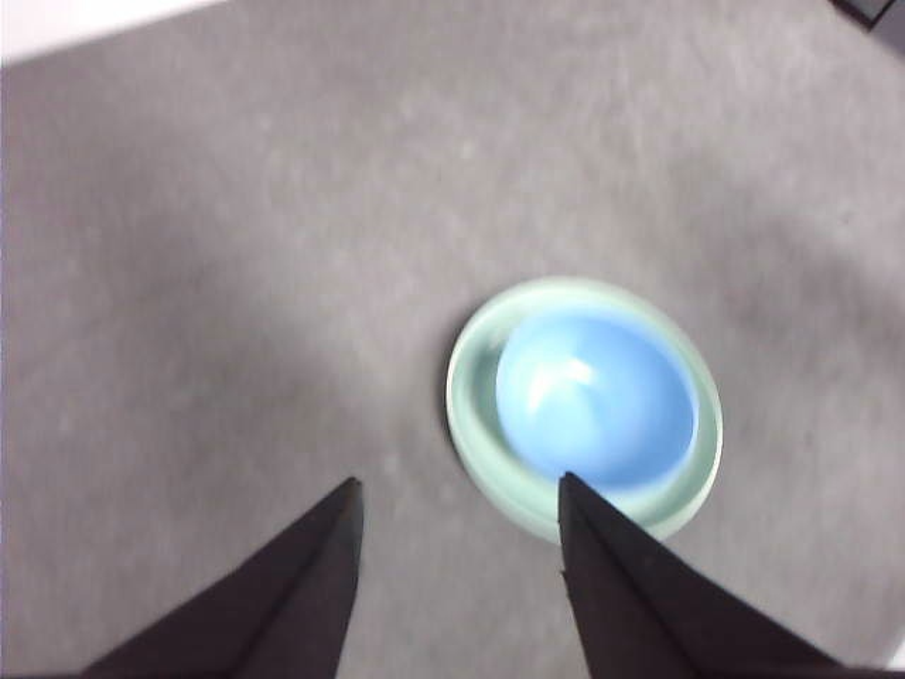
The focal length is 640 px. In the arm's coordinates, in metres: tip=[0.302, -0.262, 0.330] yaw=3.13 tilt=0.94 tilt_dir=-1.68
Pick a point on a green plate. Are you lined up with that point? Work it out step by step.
Green plate: at (523, 494)
Going straight down, the gripper lands at: (399, 675)
Gap right in the image ≈ 0.079 m
Gap up in the image ≈ 0.109 m
Image right, in the arm's axes = (cos(yaw), sin(yaw)) = (cos(3.13), sin(3.13)) = (-1.000, 0.012)
Image up, in the arm's axes = (-sin(yaw), cos(yaw)) = (-0.012, -1.000)
Move = gap right × image right + gap up × image up = 0.079 × (-1.000, 0.012) + 0.109 × (-0.012, -1.000) = (-0.080, -0.108) m
New position = tip + move = (0.302, -0.262) + (-0.080, -0.108) = (0.222, -0.370) m
Length of the move = √((-0.080)² + (-0.108)²) = 0.134 m
Lined up (within 0.02 m)? 0.134 ≥ 0.02, so no
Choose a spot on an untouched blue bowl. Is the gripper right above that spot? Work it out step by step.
Untouched blue bowl: at (596, 395)
Going straight down, the gripper lands at: (399, 675)
Gap right in the image ≈ 0.137 m
Gap up in the image ≈ 0.186 m
Image right, in the arm's axes = (cos(yaw), sin(yaw)) = (cos(3.13), sin(3.13)) = (-1.000, 0.012)
Image up, in the arm's axes = (-sin(yaw), cos(yaw)) = (-0.012, -1.000)
Move = gap right × image right + gap up × image up = 0.137 × (-1.000, 0.012) + 0.186 × (-0.012, -1.000) = (-0.139, -0.184) m
New position = tip + move = (0.302, -0.262) + (-0.139, -0.184) = (0.163, -0.446) m
Length of the move = √((-0.139)² + (-0.184)²) = 0.231 m
Lined up (within 0.02 m)? 0.231 ≥ 0.02, so no
